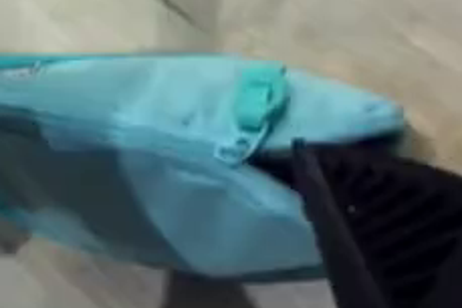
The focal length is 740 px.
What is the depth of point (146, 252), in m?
0.30
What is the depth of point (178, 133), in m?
0.26
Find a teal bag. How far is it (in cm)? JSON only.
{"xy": [116, 139], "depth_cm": 27.1}
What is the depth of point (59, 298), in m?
0.36
